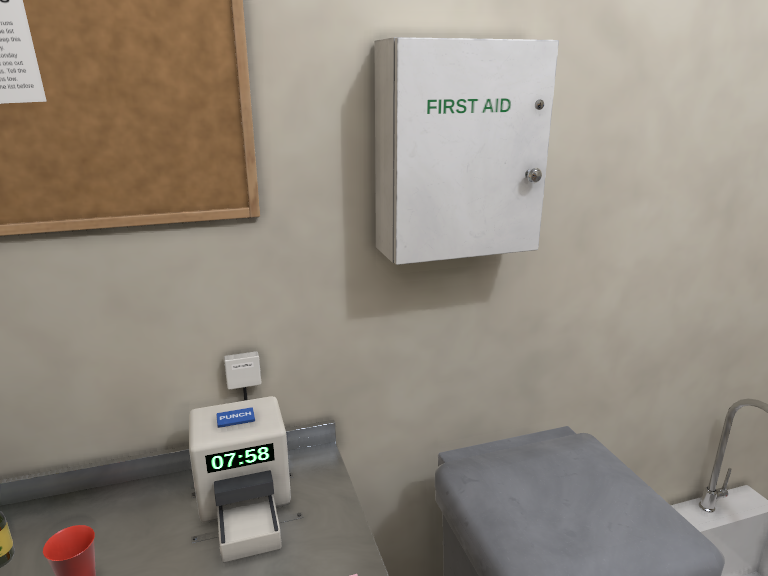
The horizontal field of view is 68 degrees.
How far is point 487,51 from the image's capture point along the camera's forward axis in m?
1.145

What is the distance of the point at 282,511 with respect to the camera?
4.160 ft

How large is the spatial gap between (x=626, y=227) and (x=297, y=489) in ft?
3.677

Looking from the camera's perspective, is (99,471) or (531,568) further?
(99,471)

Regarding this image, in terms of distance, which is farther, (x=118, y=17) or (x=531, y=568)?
(x=531, y=568)

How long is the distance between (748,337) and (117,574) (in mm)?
1955

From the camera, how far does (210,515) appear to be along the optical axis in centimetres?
122.6

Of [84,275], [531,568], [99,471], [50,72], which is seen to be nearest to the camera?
[50,72]

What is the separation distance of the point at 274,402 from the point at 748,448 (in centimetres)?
182.7

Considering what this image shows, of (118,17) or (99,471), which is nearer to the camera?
(118,17)

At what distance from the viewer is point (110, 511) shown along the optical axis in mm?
1269

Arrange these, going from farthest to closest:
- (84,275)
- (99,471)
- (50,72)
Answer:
(99,471), (84,275), (50,72)

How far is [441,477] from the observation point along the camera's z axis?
139.9 centimetres

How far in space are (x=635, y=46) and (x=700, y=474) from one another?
1.542 m

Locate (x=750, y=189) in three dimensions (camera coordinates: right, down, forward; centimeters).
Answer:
(108.6, -29.2, 168.2)

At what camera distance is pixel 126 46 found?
3.503 feet

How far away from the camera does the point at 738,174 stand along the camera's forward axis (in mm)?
1648

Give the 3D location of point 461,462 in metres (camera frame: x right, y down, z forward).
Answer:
(0.195, 0.439, 1.429)

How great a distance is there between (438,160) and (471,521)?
79.1cm

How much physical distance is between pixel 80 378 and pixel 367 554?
0.735 meters

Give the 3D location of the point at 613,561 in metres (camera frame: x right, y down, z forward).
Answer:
(0.459, 0.547, 1.135)

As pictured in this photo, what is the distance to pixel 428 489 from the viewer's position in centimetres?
169.3

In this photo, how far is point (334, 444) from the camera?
1.496 metres
